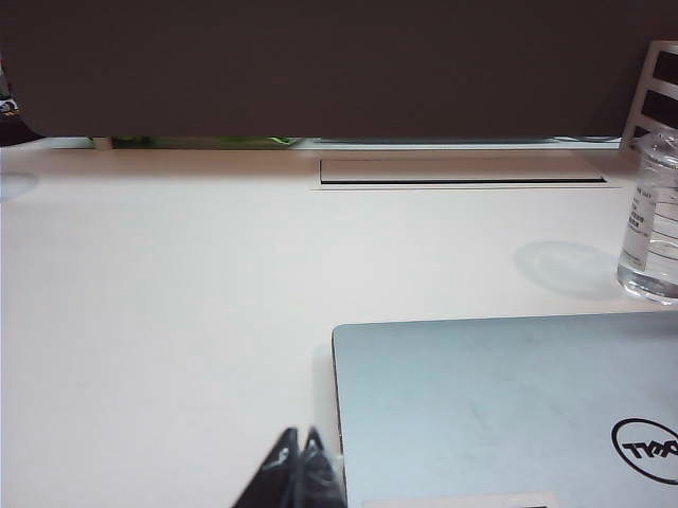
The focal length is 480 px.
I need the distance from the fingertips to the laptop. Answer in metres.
0.206 metres

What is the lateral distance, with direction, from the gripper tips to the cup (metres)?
Right 0.239 metres

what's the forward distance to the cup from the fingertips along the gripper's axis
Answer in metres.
0.274 metres

